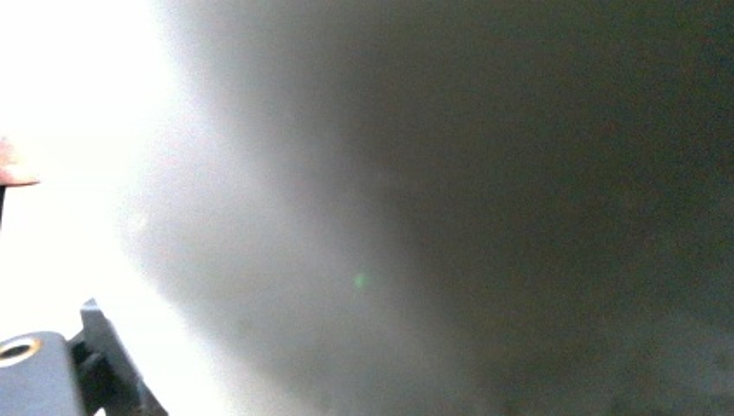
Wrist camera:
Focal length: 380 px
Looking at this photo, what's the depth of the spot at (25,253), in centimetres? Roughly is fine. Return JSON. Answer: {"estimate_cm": 27}
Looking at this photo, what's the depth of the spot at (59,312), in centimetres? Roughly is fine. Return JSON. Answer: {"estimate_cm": 23}
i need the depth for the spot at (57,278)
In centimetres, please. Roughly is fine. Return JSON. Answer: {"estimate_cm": 25}
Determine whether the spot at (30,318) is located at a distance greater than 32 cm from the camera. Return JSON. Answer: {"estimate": false}
